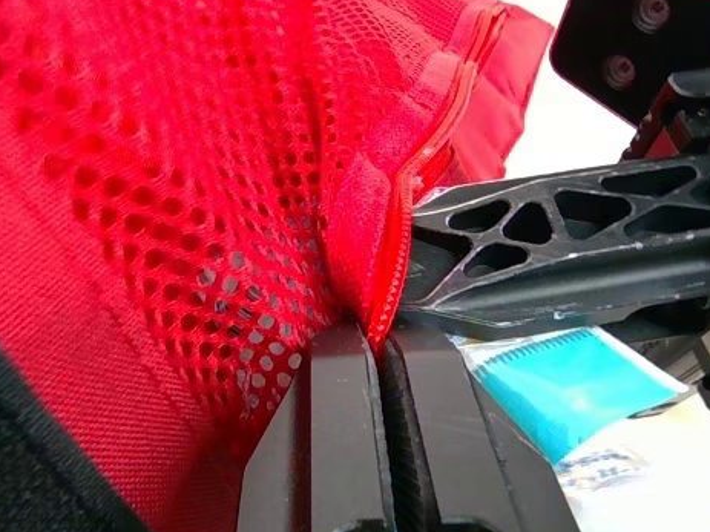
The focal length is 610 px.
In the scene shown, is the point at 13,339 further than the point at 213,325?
No

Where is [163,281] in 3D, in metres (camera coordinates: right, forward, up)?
(-0.027, 0.082, -0.002)

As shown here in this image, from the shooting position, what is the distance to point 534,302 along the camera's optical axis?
96 mm

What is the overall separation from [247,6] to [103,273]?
0.057 metres

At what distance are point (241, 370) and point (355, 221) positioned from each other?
29 millimetres

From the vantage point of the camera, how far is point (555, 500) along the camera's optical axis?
6.2cm

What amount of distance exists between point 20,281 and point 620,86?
136mm

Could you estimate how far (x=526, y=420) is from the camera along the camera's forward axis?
89 millimetres

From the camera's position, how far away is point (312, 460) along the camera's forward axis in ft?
0.204

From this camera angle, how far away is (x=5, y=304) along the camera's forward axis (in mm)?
64

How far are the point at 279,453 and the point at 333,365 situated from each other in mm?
13

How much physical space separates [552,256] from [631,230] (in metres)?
0.016

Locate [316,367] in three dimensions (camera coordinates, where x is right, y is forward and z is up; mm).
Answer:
(-5, 74, -12)

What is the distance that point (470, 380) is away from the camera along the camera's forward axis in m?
0.074

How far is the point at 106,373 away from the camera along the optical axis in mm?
75

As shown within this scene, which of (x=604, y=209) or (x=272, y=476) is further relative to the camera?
(x=604, y=209)

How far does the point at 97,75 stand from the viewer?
0.248 ft

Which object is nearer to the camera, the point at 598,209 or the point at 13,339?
the point at 13,339

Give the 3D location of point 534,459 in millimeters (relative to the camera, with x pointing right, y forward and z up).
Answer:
(19, 66, -21)

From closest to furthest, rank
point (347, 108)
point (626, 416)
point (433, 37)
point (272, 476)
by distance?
point (272, 476) < point (626, 416) < point (347, 108) < point (433, 37)

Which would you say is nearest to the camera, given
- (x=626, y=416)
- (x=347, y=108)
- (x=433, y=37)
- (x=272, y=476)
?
(x=272, y=476)

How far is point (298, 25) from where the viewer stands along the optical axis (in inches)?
4.36
